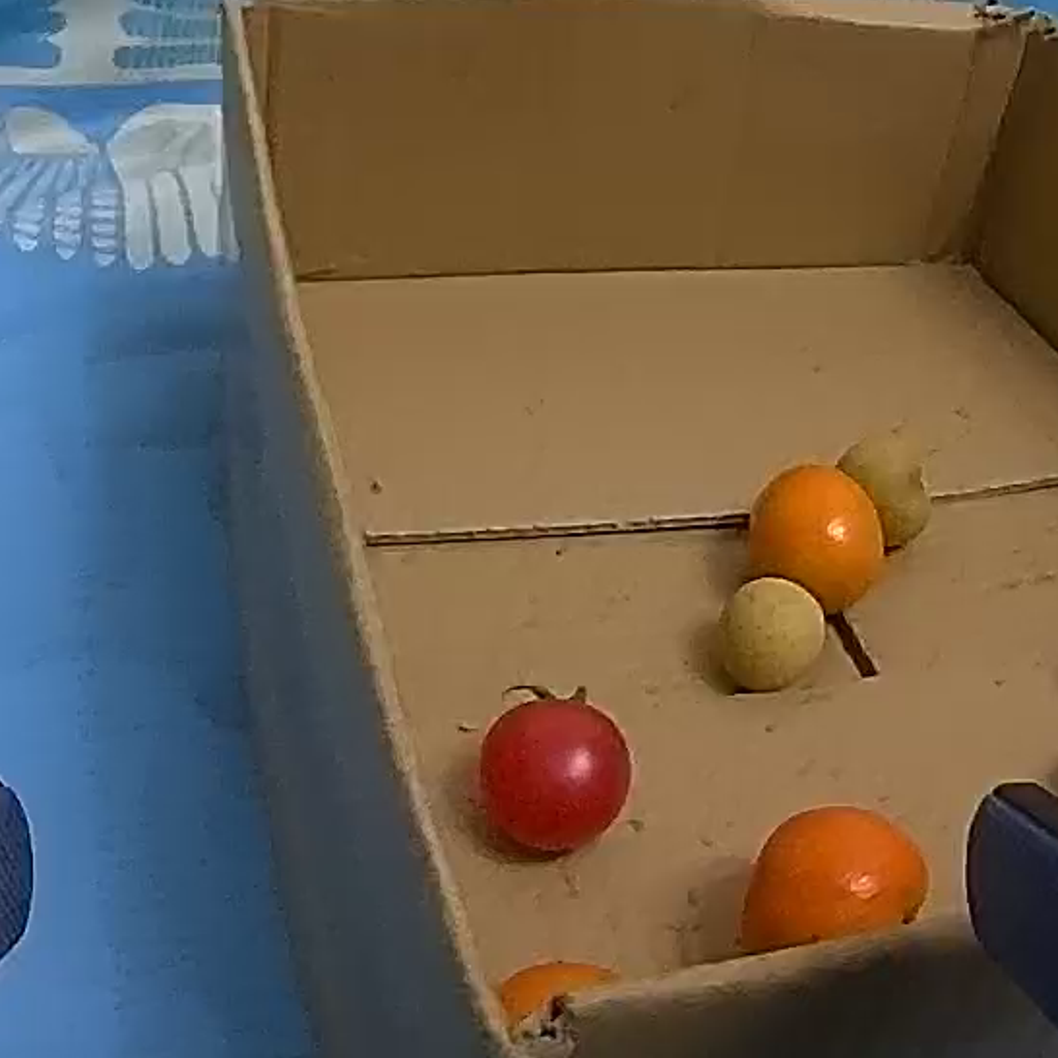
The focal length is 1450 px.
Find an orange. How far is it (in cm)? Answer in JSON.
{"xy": [834, 869], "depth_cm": 26.6}
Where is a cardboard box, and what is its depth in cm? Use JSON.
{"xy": [586, 266], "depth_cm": 49.9}
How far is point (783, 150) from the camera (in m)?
0.486
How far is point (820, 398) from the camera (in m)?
0.450
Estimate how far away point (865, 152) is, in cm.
49.3
